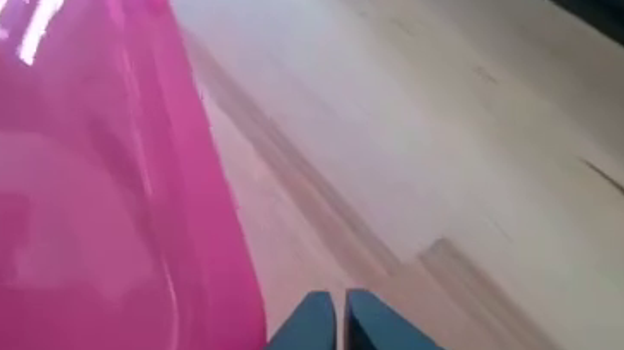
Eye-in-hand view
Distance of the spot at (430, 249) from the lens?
0.143 metres.
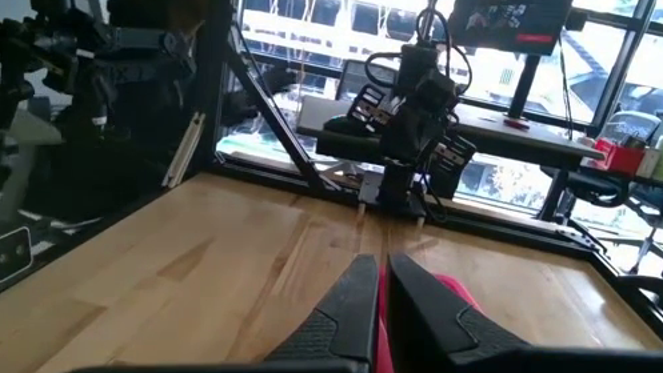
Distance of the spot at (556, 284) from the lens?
0.634 metres.
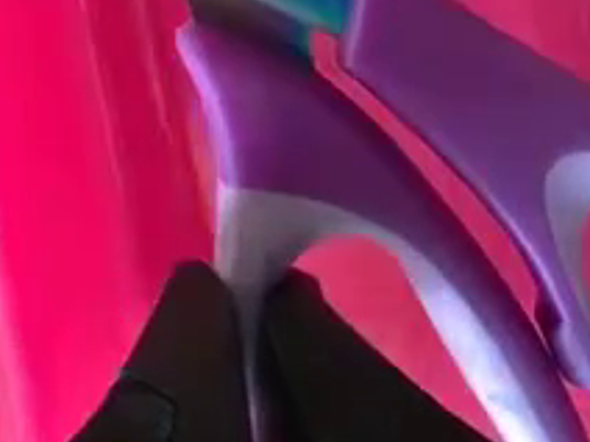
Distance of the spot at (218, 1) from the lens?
0.096 metres.
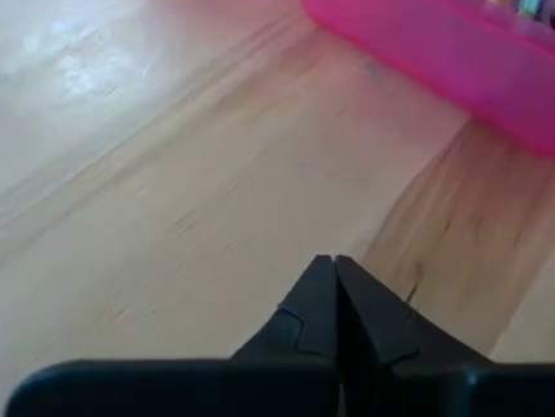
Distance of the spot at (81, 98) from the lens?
0.136 metres.
